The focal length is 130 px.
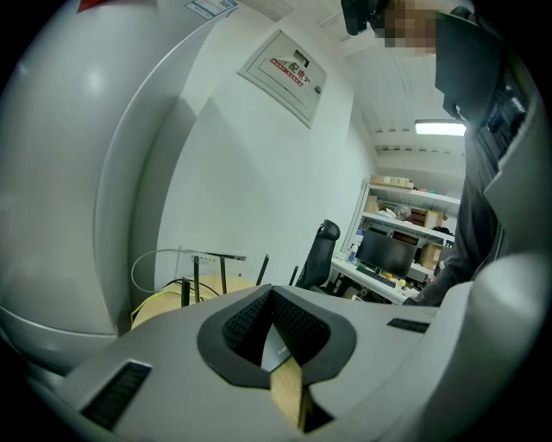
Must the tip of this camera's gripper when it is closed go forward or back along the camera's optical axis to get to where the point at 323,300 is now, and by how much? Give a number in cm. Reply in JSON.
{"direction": "back", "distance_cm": 3.5}

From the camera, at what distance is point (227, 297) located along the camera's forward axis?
81 millimetres

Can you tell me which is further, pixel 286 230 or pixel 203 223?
pixel 286 230

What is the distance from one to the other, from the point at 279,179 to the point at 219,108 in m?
0.418

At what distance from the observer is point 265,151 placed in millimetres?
559

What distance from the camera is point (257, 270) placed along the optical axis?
71.4 centimetres

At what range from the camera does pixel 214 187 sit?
48.4 centimetres

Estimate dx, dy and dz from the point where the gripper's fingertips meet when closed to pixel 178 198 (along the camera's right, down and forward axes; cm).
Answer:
(-36.8, -12.9, 30.8)

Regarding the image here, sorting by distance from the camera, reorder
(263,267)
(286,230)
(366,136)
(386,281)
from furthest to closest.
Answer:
1. (366,136)
2. (386,281)
3. (286,230)
4. (263,267)

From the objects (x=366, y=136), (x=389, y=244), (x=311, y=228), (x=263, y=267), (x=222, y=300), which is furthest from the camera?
(x=366, y=136)

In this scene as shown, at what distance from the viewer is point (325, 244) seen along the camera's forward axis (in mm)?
1328

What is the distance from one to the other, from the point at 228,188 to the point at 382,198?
254.6 centimetres

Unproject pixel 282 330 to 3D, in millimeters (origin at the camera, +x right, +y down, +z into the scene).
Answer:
(6, 84, 81)

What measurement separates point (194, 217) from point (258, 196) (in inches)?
11.54

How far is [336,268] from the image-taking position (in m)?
1.586

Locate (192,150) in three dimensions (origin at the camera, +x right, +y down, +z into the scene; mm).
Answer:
(-302, -253, 401)

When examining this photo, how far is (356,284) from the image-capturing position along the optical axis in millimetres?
1586

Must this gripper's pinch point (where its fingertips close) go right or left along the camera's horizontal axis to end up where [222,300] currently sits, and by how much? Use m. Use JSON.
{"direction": "left", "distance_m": 0.043}

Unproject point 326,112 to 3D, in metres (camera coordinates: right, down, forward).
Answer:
(0.351, -0.721, 0.699)

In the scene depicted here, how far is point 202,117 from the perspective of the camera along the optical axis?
14.95 inches

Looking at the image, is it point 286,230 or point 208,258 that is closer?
point 208,258

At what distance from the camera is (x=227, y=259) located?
22.23 inches

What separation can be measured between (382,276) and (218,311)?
2167 millimetres

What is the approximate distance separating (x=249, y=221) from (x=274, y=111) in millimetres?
552

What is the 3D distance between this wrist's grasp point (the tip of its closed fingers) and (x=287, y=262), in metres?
0.774

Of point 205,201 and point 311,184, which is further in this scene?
point 311,184

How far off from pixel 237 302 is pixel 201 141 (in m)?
0.542
